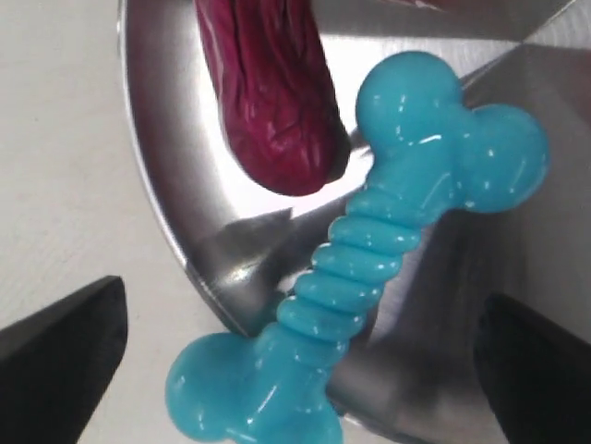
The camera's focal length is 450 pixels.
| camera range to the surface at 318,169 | 13 centimeters |
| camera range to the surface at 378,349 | 16 centimeters |
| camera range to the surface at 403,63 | 13 centimeters |
